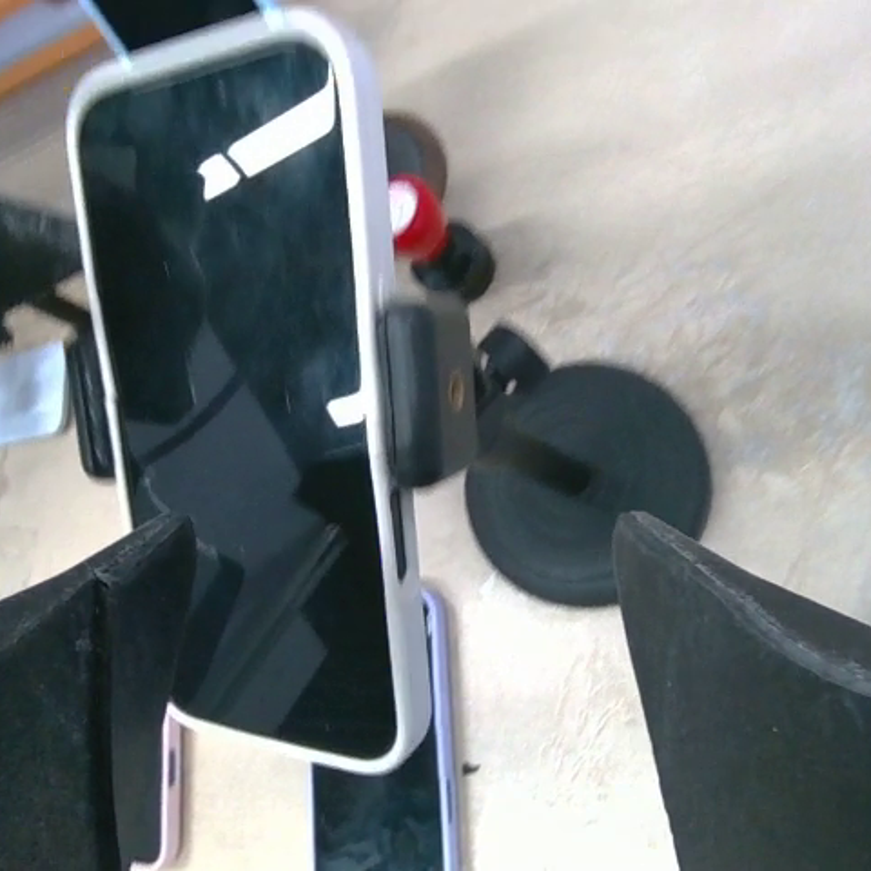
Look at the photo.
For the fingertips to be even with the phone located at column 224, row 126, the arm must advance 2.4 inches.
The TCP must translate sideways to align with the phone located at column 224, row 126, by 1.4 inches to the left.
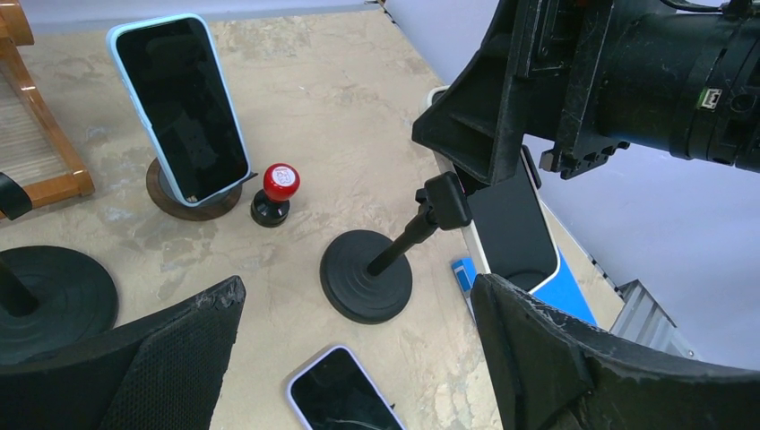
For the fingertips to be even with the phone located at column 162, row 49, the arm must advance 8.1 inches.
The TCP must translate sideways to align with the phone located at column 162, row 49, by 6.3 inches to the left.
